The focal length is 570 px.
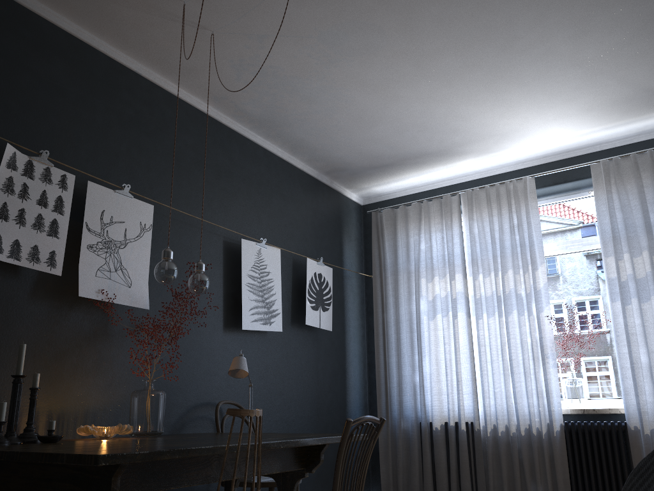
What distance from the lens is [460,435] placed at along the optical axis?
472 centimetres

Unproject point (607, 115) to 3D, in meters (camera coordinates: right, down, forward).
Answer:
(2.15, -1.07, 4.34)

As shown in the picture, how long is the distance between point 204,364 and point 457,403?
7.56ft

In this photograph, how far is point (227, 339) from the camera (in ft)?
13.0

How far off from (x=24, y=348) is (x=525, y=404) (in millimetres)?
3657

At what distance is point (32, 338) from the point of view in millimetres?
2788

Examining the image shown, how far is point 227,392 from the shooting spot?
3876mm

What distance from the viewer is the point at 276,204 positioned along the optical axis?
4705mm

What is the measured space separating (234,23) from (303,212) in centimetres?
203

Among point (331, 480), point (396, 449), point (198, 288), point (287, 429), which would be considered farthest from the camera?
point (396, 449)

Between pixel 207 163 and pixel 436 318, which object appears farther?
pixel 436 318

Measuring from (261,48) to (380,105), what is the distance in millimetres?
1052

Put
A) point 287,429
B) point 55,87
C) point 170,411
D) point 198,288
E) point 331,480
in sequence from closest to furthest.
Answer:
point 198,288
point 55,87
point 170,411
point 287,429
point 331,480

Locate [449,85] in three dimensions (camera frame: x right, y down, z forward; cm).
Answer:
(85, -117, 391)

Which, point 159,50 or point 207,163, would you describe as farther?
point 207,163

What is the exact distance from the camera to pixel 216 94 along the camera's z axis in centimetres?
400

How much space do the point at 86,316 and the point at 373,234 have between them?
10.4 feet

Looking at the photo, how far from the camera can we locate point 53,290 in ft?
9.58

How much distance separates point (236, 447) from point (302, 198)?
320cm

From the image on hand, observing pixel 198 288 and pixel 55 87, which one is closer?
pixel 198 288

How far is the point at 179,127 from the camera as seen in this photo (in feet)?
12.7

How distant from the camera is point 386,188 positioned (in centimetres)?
572

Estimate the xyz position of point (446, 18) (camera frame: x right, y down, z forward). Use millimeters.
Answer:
(684, -1351, 3250)
